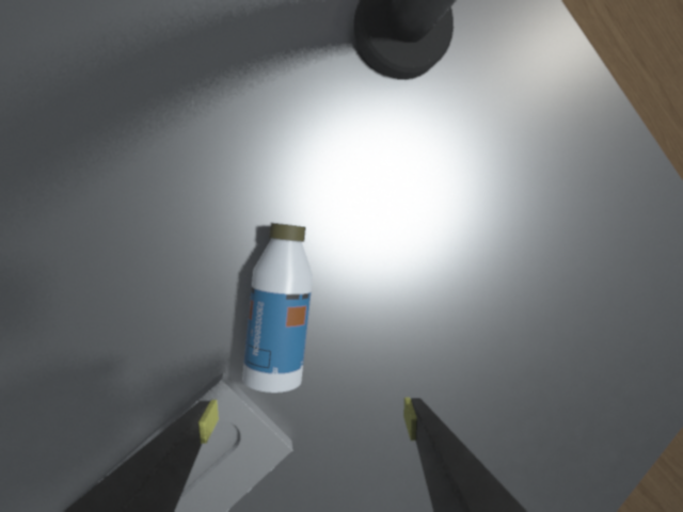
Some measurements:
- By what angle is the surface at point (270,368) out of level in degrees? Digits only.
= 9
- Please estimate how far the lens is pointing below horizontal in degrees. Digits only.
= 77
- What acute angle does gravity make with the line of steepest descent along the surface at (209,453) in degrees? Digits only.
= 90
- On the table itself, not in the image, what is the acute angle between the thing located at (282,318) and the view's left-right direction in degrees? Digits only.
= 83
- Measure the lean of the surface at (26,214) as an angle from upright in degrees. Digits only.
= 90
